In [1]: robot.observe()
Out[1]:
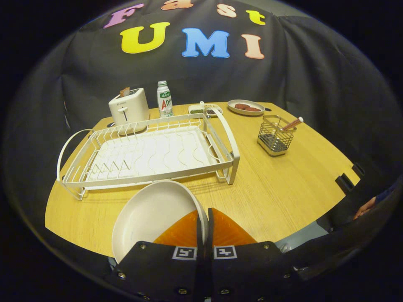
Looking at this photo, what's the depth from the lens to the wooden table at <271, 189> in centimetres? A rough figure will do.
26
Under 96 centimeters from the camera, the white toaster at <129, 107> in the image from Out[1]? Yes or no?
yes
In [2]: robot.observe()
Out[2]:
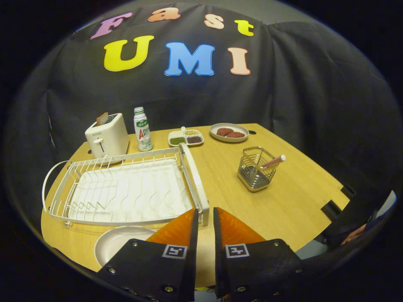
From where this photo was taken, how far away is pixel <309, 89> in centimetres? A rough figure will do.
67
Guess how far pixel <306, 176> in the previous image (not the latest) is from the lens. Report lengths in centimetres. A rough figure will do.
28
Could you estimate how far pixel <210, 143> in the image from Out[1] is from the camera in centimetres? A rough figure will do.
39
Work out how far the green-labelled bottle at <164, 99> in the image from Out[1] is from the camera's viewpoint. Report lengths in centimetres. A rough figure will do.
50
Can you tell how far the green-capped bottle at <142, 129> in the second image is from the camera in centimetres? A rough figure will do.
47
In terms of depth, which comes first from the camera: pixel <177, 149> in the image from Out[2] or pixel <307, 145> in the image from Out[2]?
pixel <177, 149> in the image from Out[2]
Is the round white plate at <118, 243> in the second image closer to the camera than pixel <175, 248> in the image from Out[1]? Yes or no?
no
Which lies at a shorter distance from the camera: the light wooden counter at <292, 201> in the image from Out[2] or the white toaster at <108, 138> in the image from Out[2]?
light wooden counter
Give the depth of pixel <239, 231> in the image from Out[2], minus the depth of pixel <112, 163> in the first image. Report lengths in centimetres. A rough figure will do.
-26
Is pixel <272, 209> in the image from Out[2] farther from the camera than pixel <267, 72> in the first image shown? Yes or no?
no
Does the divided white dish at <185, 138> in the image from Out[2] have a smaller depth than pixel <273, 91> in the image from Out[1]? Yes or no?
yes
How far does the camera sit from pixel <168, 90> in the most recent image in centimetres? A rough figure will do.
76
